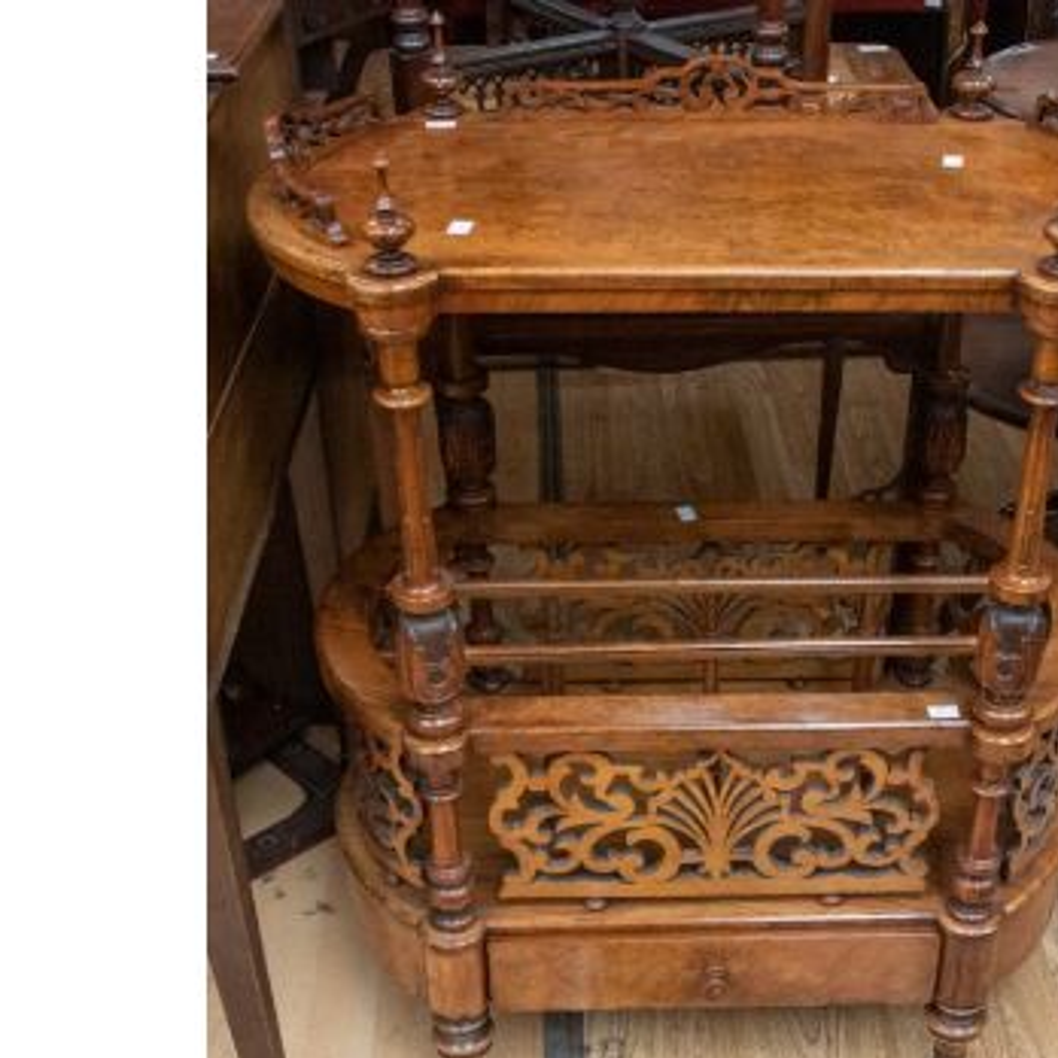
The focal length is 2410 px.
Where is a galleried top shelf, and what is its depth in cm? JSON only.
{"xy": [715, 205], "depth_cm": 163.4}
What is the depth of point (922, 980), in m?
1.817
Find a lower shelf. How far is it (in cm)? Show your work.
Pixel: (697, 940)
Edge pixels: (375, 940), (1038, 940)
Size in the image = 1038 − 375 = 663 px
True size ≈ 49.3 cm
Distance from the camera = focal length × true size ÷ size in the image = 2410 × 49.3 ÷ 663 = 179.2 cm
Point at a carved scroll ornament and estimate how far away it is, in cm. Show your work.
Pixel: (712, 825)
Edge pixels: (490, 828), (934, 822)
Size in the image = √((934 − 490)² + (828 − 822)²) = 444 px
True size ≈ 32.5 cm
Distance from the camera = focal length × true size ÷ size in the image = 2410 × 32.5 ÷ 444 = 176.4 cm
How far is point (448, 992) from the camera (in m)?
1.783
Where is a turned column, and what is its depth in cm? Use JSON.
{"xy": [430, 643], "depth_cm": 165.4}
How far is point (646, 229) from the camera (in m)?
1.592
